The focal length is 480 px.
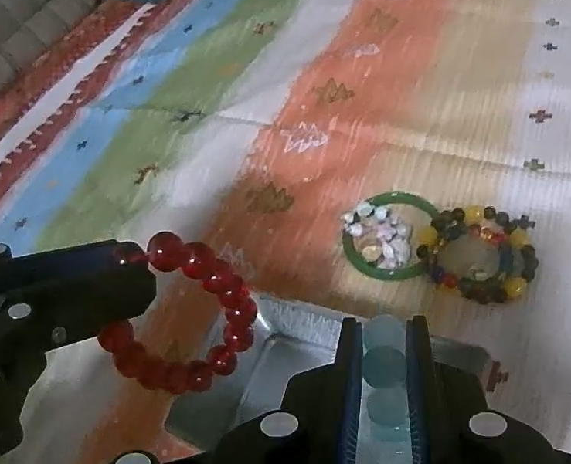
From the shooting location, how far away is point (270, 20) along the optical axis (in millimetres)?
546

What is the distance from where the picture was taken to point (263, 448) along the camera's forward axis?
7.4cm

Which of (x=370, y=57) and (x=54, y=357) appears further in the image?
(x=370, y=57)

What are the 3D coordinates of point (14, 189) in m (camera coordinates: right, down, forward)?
(-0.322, -0.046, 0.491)

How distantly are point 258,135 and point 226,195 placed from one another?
6.9 centimetres

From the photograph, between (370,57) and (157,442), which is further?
(370,57)

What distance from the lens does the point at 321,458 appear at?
7.4 cm

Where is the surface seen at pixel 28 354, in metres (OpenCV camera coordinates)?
(-0.066, 0.030, 0.104)

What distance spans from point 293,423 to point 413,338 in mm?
41

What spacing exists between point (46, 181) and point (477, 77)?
45.9 cm

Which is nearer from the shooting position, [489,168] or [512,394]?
[512,394]

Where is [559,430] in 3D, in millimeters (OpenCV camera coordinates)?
(144, 112, 212)

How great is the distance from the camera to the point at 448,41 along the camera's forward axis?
0.436m

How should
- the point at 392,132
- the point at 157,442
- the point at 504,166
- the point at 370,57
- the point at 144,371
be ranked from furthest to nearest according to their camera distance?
the point at 370,57 > the point at 392,132 > the point at 504,166 > the point at 157,442 > the point at 144,371

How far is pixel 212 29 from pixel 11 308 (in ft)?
1.776

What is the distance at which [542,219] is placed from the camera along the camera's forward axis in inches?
11.54

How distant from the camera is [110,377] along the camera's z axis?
1.020 feet

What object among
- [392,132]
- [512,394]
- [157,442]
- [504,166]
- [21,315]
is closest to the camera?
[21,315]

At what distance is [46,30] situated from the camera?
0.712 meters

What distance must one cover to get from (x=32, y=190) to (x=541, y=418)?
1.702 ft

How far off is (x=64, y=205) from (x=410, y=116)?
0.344 m

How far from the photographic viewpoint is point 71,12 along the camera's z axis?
735 mm

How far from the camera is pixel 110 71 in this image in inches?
23.33
